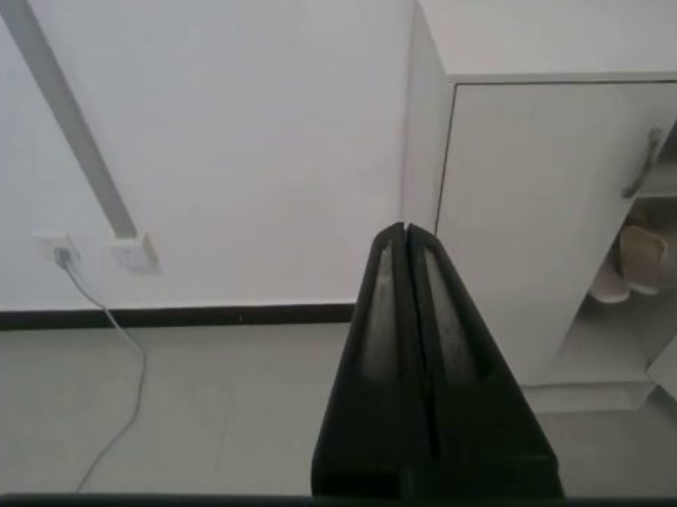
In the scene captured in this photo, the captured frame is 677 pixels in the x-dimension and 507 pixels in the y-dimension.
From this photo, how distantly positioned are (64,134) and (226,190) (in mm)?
303

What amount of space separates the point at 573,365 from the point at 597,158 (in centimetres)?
64.0

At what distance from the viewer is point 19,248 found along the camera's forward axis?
1.124 m

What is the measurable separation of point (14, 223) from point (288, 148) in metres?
0.654

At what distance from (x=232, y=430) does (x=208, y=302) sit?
33.8 cm

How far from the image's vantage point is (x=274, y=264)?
45.52 inches

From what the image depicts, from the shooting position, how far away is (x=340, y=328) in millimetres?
1233

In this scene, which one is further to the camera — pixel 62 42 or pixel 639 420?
pixel 639 420

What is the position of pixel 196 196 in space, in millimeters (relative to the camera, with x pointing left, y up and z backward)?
(302, 122, -1006)

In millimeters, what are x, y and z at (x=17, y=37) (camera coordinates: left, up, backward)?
(510, 345, -769)

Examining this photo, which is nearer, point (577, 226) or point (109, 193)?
point (577, 226)

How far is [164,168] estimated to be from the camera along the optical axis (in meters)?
0.958

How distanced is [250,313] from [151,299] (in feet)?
0.842

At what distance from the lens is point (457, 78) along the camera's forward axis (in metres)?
0.489

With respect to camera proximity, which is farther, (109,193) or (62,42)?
(109,193)

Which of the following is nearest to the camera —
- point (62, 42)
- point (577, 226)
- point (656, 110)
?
point (656, 110)

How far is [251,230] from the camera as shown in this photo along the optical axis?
3.528ft

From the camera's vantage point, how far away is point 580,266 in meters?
0.709

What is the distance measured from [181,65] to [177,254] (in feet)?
1.543

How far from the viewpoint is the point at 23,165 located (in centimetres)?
96.0

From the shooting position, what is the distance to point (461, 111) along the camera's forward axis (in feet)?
1.681

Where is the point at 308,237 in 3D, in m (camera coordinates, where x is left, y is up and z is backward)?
(0.071, 0.038, -1.090)

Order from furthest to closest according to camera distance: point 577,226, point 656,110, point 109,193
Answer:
1. point 109,193
2. point 577,226
3. point 656,110
